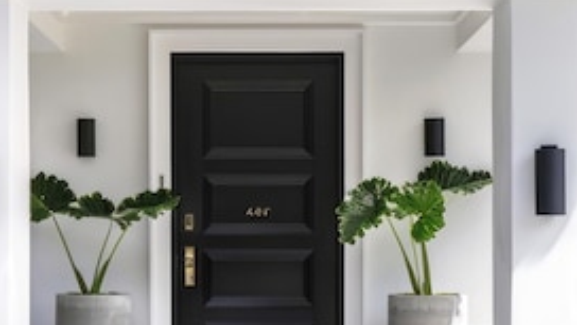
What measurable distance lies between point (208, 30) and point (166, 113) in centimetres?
65

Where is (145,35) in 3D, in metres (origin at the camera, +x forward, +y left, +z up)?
(9.14, 1.02, 0.90)

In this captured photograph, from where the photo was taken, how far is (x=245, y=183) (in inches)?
359

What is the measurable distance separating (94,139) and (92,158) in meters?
0.14

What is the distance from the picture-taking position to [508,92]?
7.06 m

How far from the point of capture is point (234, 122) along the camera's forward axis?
9.17 meters

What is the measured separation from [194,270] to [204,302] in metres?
0.24

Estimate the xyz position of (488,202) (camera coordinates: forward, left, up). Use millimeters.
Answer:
(9104, -1413, -285)

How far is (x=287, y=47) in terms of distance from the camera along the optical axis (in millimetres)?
9139

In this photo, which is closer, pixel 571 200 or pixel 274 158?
pixel 571 200

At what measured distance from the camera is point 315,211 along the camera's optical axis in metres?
9.12

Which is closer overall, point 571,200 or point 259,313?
point 571,200

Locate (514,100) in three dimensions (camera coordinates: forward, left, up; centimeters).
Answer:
(700, -122, 33)

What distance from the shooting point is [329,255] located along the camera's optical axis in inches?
359

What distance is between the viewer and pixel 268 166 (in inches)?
360

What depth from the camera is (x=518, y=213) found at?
699 cm

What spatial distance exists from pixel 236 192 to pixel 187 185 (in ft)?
1.15

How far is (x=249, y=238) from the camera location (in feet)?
29.9

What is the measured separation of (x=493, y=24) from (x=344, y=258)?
7.53 ft

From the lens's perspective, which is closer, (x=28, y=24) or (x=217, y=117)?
(x=28, y=24)

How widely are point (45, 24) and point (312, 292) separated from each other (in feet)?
8.64
